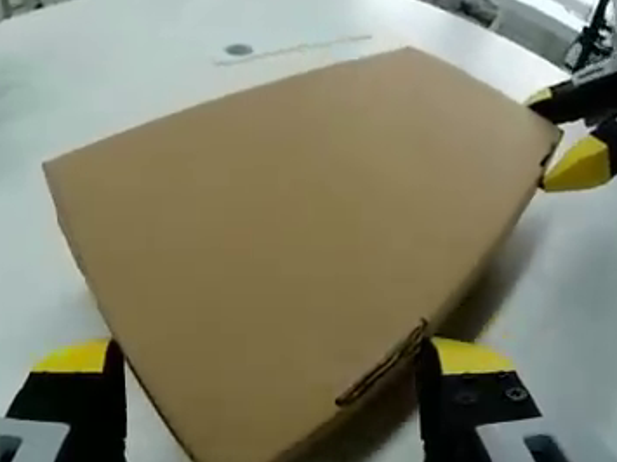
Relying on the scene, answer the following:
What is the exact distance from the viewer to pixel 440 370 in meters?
0.094

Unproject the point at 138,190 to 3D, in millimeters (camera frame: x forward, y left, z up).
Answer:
(131, 65, 15)

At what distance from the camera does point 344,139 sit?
0.171 m

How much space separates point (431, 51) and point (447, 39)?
122 millimetres

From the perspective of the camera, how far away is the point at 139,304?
0.104 metres

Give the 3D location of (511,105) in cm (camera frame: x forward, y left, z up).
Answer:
(23.2, -15.4, 8.7)

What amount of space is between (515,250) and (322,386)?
23.7cm

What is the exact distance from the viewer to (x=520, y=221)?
29.1cm

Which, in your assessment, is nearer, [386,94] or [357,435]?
[357,435]

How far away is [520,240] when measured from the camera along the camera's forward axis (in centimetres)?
27.5

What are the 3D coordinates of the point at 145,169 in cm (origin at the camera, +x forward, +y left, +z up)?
(13.8, 6.6, 2.4)

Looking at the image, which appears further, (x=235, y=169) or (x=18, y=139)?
(x=18, y=139)

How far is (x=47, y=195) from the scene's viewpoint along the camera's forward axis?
0.782ft

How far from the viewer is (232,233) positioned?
4.96 inches

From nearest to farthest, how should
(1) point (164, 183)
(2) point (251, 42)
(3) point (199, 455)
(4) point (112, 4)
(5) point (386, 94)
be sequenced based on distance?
(3) point (199, 455) < (1) point (164, 183) < (5) point (386, 94) < (2) point (251, 42) < (4) point (112, 4)

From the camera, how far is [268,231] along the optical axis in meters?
0.129

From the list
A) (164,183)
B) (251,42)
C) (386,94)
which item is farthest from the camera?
(251,42)

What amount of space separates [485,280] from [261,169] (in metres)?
0.188

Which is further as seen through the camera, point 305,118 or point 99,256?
point 305,118

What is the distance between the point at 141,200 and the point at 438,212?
11.9 centimetres

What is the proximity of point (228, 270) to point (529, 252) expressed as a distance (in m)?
0.259

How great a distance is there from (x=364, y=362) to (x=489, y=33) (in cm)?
91.6

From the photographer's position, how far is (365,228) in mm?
138
